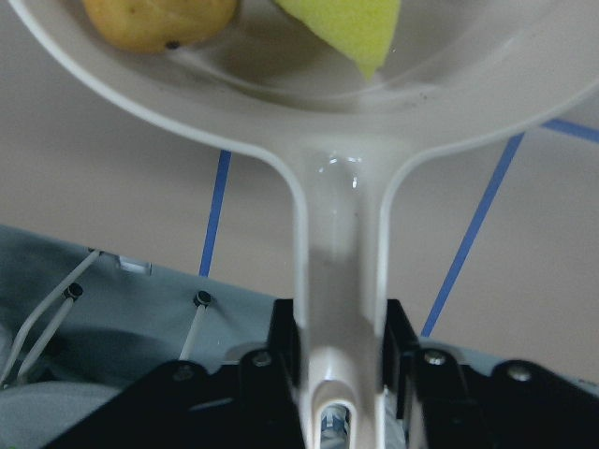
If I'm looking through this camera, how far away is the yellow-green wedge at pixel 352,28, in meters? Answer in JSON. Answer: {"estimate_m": 0.175}
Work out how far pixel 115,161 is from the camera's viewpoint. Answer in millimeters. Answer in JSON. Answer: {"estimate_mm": 402}
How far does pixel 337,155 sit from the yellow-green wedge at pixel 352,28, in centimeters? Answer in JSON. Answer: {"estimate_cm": 6.4}
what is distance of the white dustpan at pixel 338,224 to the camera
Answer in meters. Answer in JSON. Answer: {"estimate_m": 0.142}
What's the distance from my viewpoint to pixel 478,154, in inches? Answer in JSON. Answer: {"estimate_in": 14.7}
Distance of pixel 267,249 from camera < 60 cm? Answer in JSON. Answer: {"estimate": true}
